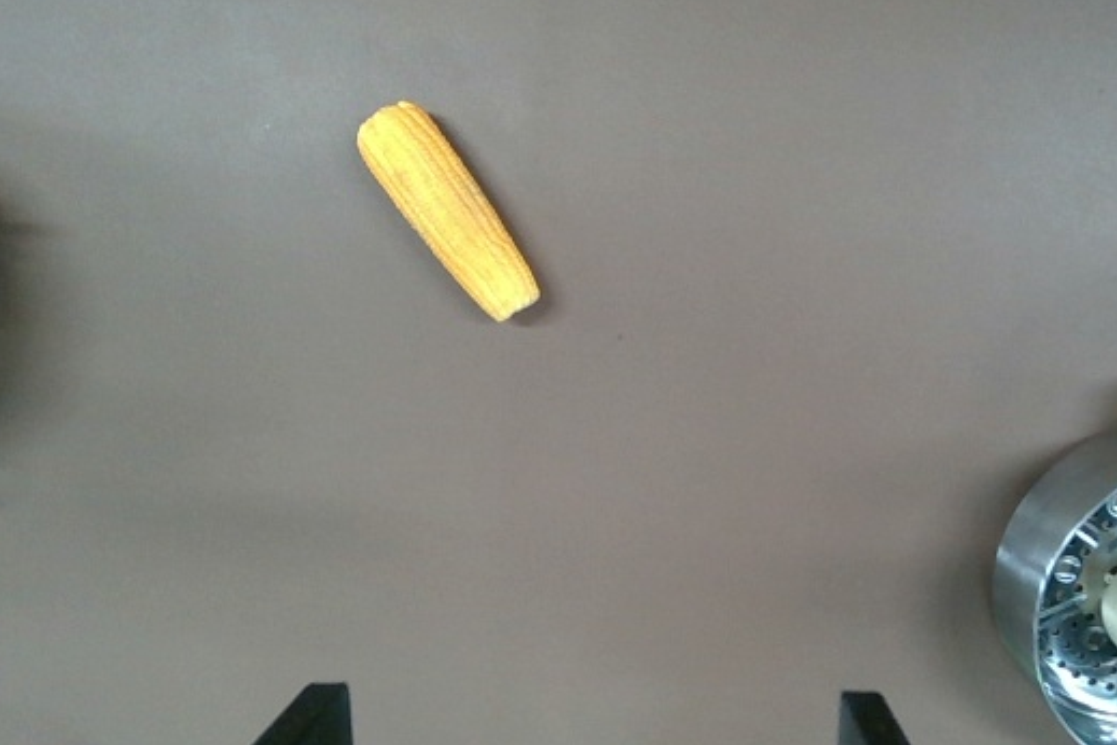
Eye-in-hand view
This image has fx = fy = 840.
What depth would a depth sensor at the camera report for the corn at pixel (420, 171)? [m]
0.527 metres
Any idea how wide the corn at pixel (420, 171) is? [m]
0.047 metres
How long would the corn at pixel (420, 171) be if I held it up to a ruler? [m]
0.151 metres
